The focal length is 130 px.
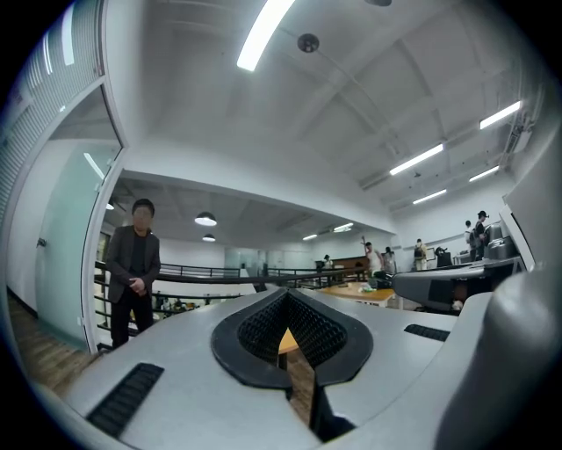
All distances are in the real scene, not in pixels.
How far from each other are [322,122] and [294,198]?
5.645 feet

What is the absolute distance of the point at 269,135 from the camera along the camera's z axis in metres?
2.397

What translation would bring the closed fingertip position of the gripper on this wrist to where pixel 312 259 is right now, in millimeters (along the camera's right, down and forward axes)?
(1666, 2099, 7686)

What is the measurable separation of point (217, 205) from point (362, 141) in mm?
5066

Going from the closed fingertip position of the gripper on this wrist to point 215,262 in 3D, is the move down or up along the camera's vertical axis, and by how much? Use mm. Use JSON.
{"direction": "down", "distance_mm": 1825}

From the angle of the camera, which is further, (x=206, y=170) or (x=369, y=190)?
(x=369, y=190)

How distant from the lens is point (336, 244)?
6.865 m

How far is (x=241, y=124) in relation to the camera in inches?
83.85

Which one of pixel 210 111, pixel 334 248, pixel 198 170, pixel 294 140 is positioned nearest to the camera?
pixel 198 170

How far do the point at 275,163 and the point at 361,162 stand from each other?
241.9 cm

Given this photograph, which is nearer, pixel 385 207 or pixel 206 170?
pixel 206 170

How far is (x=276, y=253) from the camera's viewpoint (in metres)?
7.375

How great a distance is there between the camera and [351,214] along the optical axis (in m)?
3.036

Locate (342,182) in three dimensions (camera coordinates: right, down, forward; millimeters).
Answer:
(1512, -1099, 3256)

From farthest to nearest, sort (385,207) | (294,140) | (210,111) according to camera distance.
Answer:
(385,207) → (294,140) → (210,111)

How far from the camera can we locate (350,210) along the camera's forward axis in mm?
3053

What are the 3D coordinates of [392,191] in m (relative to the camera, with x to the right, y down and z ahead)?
(3.924, -1.195, 3.965)

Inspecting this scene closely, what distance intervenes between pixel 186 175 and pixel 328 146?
9.575 ft

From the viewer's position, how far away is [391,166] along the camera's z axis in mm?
2991

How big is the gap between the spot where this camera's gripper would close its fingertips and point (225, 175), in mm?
1942

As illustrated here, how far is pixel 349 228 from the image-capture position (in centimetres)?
599.3

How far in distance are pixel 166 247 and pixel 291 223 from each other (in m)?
6.108

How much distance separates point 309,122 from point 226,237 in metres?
5.789

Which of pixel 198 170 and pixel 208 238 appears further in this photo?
pixel 208 238

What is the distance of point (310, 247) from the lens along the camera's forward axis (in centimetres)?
801.1

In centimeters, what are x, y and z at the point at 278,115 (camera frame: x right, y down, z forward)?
(-10.9, -208.8, 214.0)

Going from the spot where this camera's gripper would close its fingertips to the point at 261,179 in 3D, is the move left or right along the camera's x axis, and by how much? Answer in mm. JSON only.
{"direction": "left", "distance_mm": 367}
